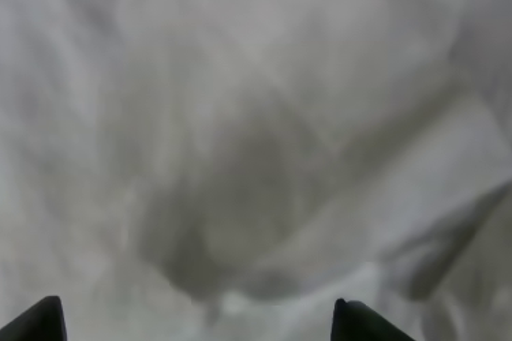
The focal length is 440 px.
**Give me the in-plane correction for aiming the gripper at the white fabric at (190, 126).**
5 millimetres to the left, 33 millimetres up

**Estimate how much forward motion is left before the fingertips come level with the white fabric at (190, 126).**
about 30 millimetres

